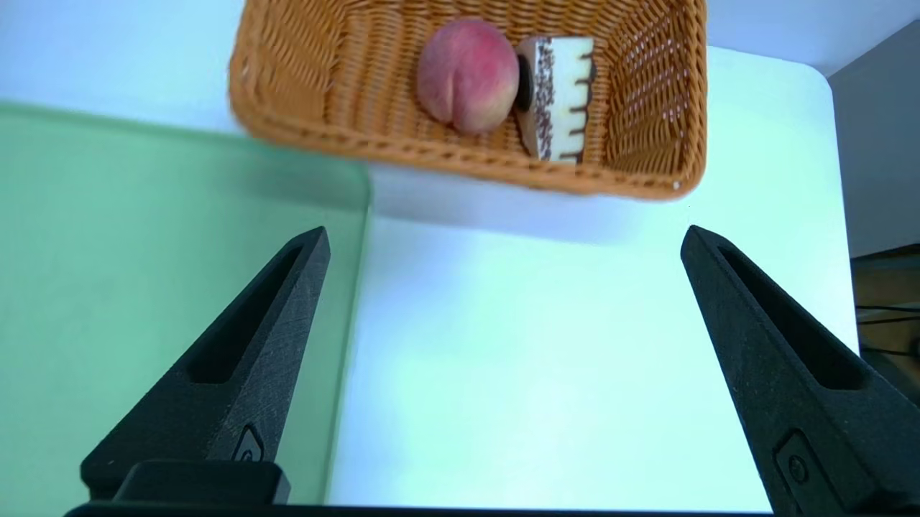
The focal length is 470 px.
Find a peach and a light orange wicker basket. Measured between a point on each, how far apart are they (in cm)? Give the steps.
Peach: pixel (468, 63), depth ≈ 30.4 cm
Light orange wicker basket: pixel (327, 52), depth ≈ 35.8 cm
Offset in the image plane ≈ 11.3 cm
Depth offset = 35.8 − 30.4 = 5.4 cm
Straight-line distance = √(offset in the image plane² + depth offset²) = √(11.3² + 5.4²) = 12.5 cm
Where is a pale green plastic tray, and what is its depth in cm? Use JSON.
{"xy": [152, 212], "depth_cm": 32.5}
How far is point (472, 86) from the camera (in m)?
0.308
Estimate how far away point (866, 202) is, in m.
0.727
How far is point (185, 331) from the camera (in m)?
0.310
